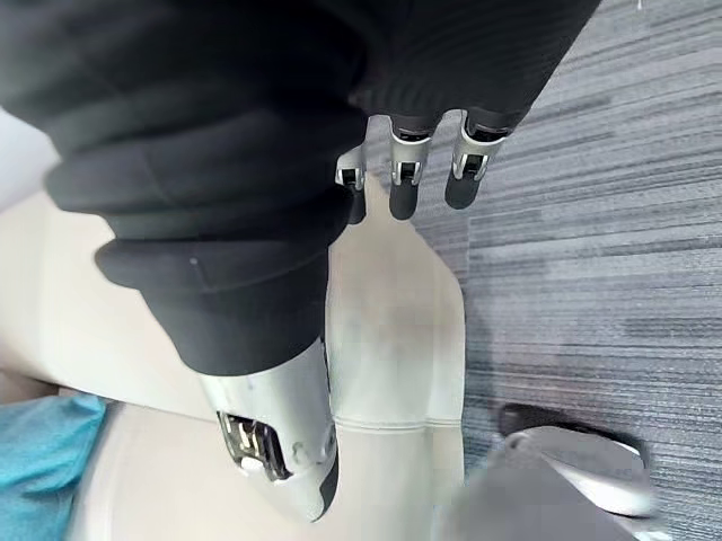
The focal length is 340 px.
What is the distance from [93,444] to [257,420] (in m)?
0.48

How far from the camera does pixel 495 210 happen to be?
64.1cm

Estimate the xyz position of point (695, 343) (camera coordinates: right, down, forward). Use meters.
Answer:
(0.466, 0.080, 0.453)

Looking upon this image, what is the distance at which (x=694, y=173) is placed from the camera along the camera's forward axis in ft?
1.65

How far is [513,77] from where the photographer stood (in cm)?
7.0

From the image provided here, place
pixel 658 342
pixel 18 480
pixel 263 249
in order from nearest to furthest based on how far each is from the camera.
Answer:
pixel 263 249
pixel 18 480
pixel 658 342

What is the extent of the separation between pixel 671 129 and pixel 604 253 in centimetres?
23.1

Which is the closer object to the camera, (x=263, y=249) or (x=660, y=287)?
(x=263, y=249)

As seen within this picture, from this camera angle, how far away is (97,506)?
0.37m

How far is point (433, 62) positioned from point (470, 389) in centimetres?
59.4

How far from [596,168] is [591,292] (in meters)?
0.22

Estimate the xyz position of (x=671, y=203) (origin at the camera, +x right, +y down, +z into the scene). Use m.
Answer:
(0.485, -0.122, 0.509)

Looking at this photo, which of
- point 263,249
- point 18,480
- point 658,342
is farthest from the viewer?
point 658,342

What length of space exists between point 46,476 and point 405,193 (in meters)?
0.49

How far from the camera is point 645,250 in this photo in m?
0.51

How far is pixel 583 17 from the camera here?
0.06m

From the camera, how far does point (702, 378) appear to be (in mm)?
440

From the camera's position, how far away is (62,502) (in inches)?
14.87

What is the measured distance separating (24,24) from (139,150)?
16 millimetres

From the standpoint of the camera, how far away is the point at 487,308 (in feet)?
1.97

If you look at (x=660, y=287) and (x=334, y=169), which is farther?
(x=660, y=287)

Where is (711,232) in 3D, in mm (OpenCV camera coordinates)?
(515, -74, 476)

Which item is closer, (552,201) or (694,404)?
(694,404)
